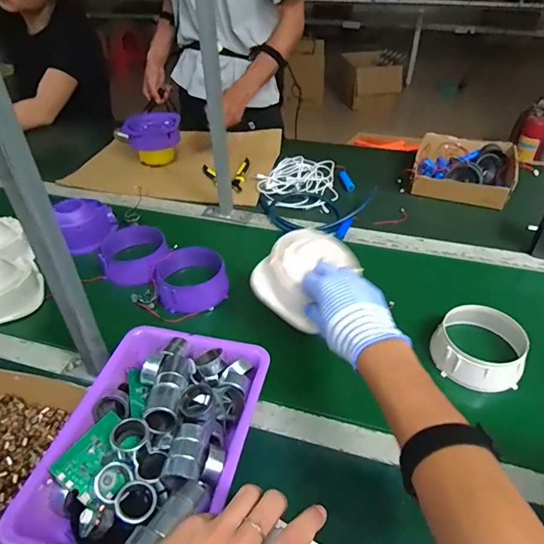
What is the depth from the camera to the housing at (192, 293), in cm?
72.9
